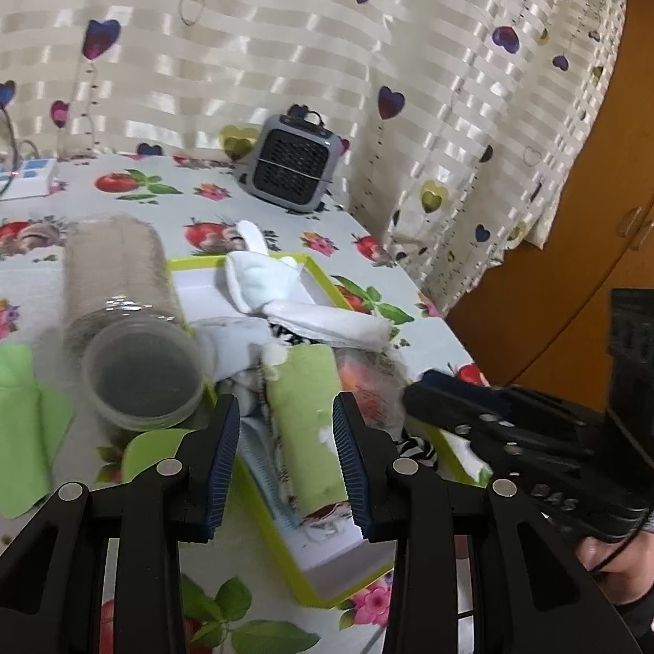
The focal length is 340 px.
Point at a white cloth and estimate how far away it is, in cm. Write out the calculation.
Position in the image: (331, 325)
Opposite edges: (265, 315), (388, 336)
Size in the image = √((388 − 265)² + (336 − 315)²) = 125 px
Real size ≈ 9.8 cm
Depth = focal length × real size / size in the image = 340 × 9.8 / 125 = 26.7 cm
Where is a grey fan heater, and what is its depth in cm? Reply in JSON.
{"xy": [288, 168], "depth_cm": 44.3}
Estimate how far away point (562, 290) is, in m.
0.703
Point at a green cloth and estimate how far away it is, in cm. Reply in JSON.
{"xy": [304, 384], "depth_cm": 18.5}
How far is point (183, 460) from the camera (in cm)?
8.2
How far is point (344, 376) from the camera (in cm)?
22.9
